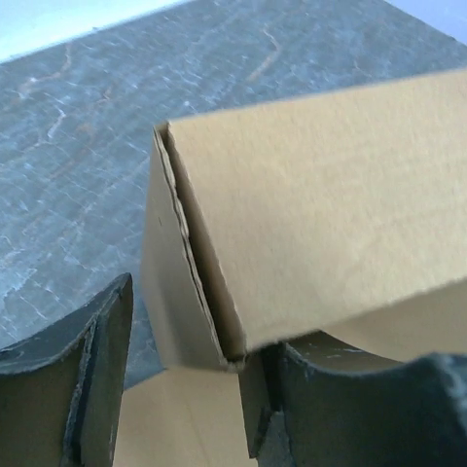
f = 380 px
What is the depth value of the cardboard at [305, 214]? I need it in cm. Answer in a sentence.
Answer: Its depth is about 9.7 centimeters.
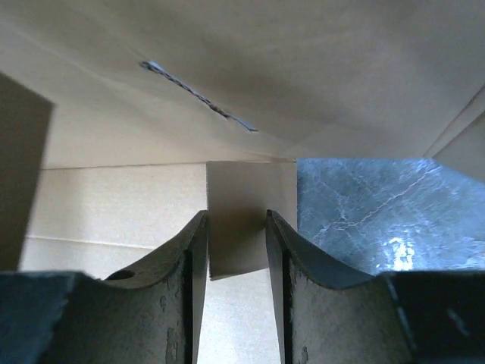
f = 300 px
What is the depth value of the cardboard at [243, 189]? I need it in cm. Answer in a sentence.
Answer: Its depth is about 14.3 centimeters.
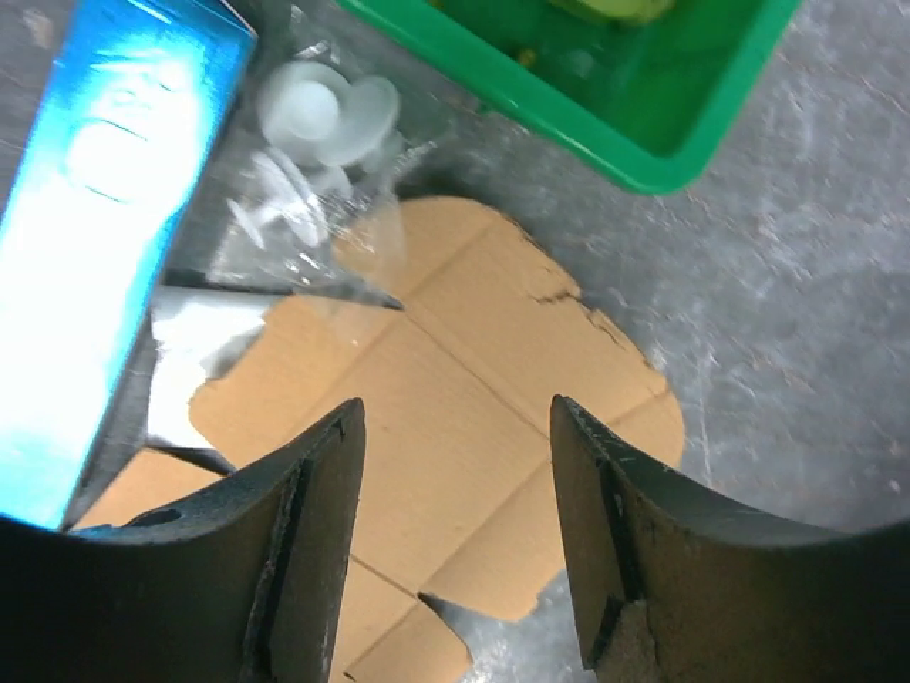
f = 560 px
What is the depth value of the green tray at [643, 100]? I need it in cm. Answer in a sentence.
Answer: Its depth is about 19.9 centimeters.
